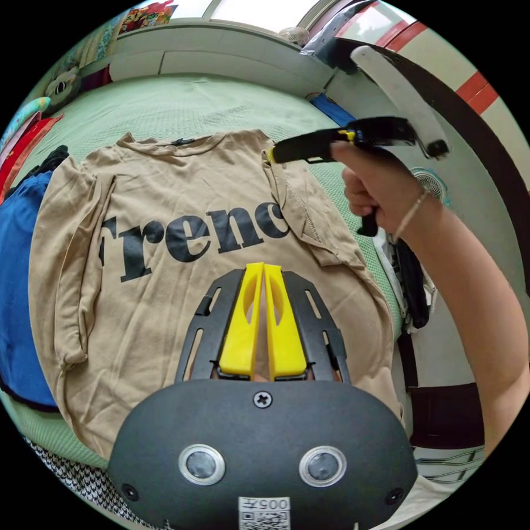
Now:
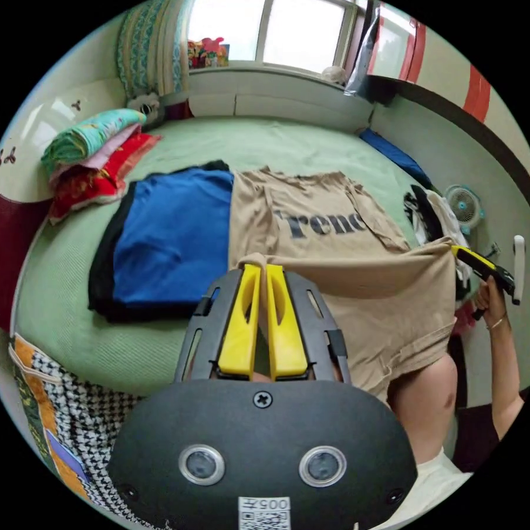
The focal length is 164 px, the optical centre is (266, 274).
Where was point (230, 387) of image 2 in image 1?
on the gripper
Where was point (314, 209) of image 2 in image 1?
[186, 202]
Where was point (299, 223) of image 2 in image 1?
[143, 242]
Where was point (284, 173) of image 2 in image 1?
[158, 140]
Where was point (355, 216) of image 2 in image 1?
[270, 209]
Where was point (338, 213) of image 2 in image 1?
[235, 204]
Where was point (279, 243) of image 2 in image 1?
[101, 296]
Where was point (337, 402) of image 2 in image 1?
on the gripper
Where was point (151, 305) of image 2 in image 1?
out of view
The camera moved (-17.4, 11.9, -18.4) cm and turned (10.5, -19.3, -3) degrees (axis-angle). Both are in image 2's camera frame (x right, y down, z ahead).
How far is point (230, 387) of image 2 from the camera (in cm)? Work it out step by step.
Same point in image 1: it moves with the camera, so can't triangulate
Depth by eye: about 5.0 cm
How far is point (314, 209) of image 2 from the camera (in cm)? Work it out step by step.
Same point in image 1: (186, 202)
Lens distortion: too large to triangulate
Depth by eye: about 44.4 cm
